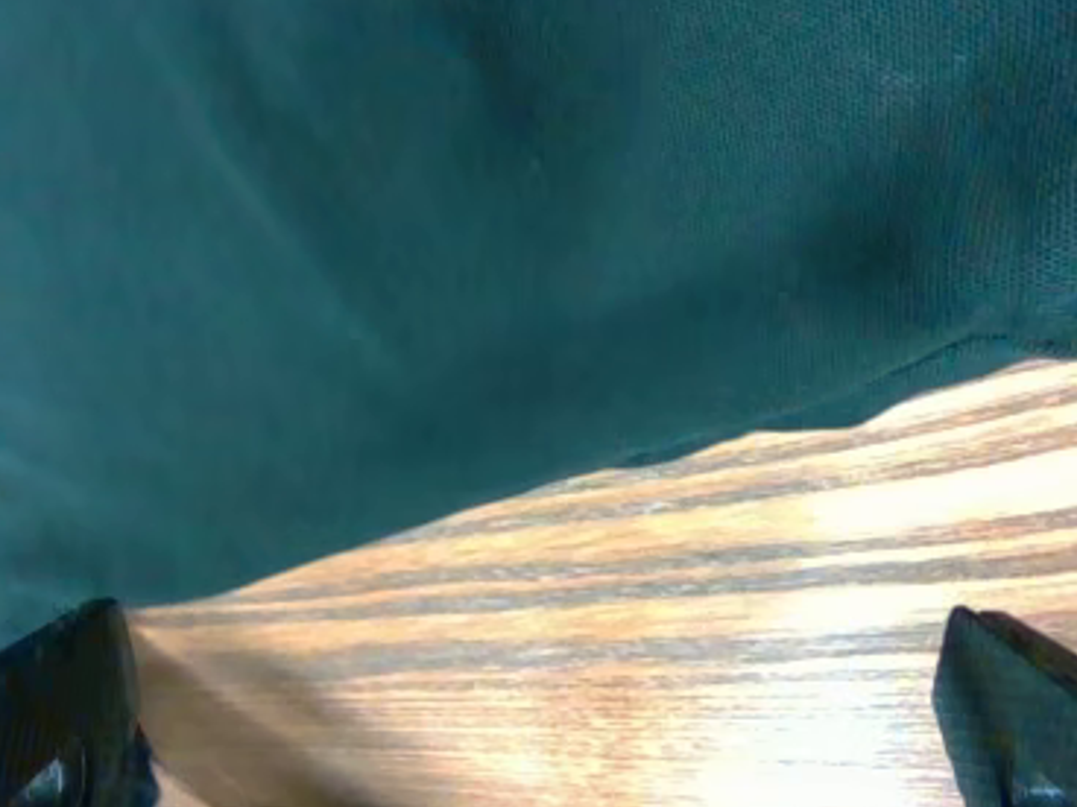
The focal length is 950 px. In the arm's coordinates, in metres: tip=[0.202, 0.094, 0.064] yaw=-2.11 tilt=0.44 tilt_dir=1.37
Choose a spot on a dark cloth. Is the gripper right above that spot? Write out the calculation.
Dark cloth: at (305, 159)
Where the gripper would land: (737, 310)
Gap right in the picture ≈ -0.085 m
Gap up in the picture ≈ 0.007 m
Picture right, in the arm's axes = (cos(yaw), sin(yaw)) = (cos(-2.11), sin(-2.11)) = (-0.513, -0.858)
Picture up, in the arm's axes = (-sin(yaw), cos(yaw)) = (0.858, -0.513)
Move = gap right × picture right + gap up × picture up = -0.085 × (-0.513, -0.858) + 0.007 × (0.858, -0.513) = (0.050, 0.069) m
Goal = tip + move = (0.202, 0.094) + (0.050, 0.069) = (0.252, 0.163) m
Length of the move = √(0.050² + 0.069²) = 0.085 m
Lined up (within 0.02 m)? 0.085 ≥ 0.02, so no
